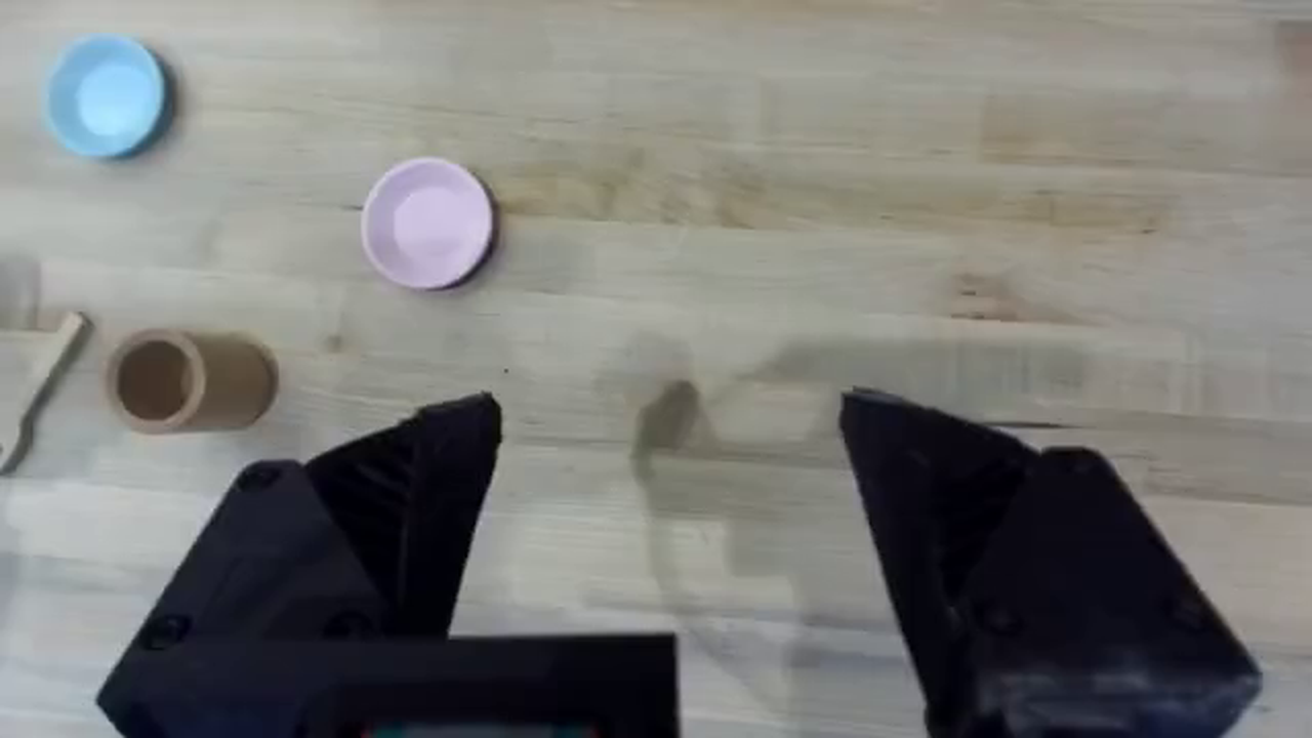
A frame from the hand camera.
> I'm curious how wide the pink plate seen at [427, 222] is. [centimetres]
About 8.2 cm across.
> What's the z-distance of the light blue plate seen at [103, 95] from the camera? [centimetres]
Roughly 47.7 cm from the viewpoint.
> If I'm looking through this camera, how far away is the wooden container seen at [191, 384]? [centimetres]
Depth: 44.3 cm.
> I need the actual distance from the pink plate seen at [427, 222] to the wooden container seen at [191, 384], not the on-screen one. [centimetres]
roughly 16.8 cm
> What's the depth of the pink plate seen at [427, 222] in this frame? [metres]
Maybe 0.454 m.
